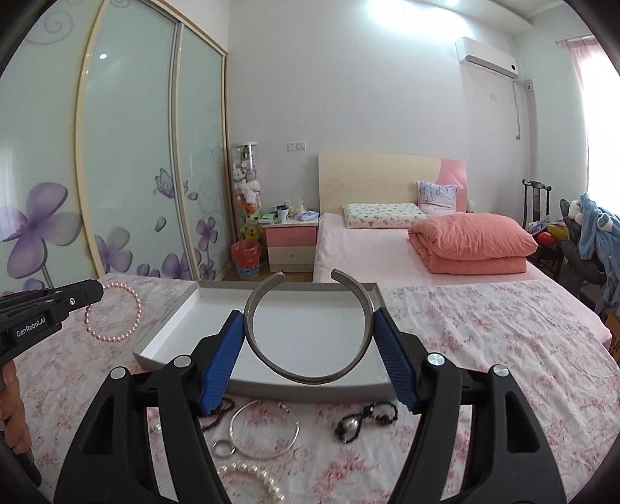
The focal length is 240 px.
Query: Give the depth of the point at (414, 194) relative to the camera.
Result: I'd estimate 2.03 m.
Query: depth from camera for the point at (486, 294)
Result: Around 0.36 m.
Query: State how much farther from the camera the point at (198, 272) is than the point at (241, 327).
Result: 1.54 m.
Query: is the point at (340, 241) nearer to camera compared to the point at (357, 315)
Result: No
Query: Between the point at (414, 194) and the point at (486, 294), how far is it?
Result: Around 1.88 m.
